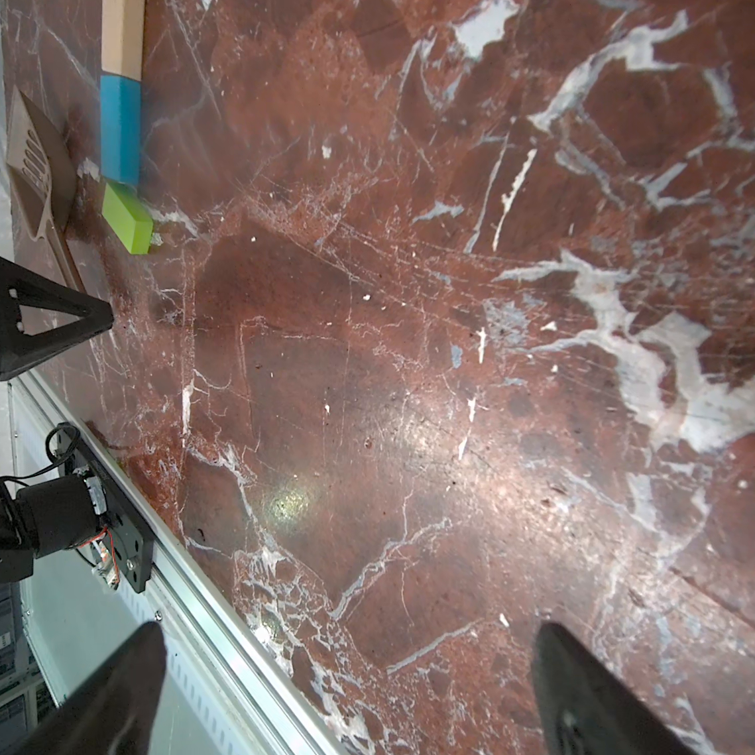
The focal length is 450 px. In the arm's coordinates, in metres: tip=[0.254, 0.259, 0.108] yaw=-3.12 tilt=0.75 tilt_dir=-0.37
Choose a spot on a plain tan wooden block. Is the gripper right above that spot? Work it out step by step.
Plain tan wooden block: pixel (124, 44)
Spot straight below the gripper: (524, 486)
Error right in the picture ≈ -0.262 m
Error up in the picture ≈ 0.210 m
Picture right, in the arm's axes = (cos(yaw), sin(yaw)) = (cos(-3.12), sin(-3.12)) = (-1.000, -0.022)
Picture up, in the arm's axes = (-sin(yaw), cos(yaw)) = (0.022, -1.000)
Move = error right × picture right + error up × picture up = -0.262 × (-1.000, -0.022) + 0.210 × (0.022, -1.000) = (0.267, -0.204) m
New position = tip + move = (0.254, 0.259) + (0.267, -0.204) = (0.521, 0.055) m
Length of the move = √(0.267² + (-0.204)²) = 0.336 m
Lined up (within 0.02 m)? 0.336 ≥ 0.02, so no
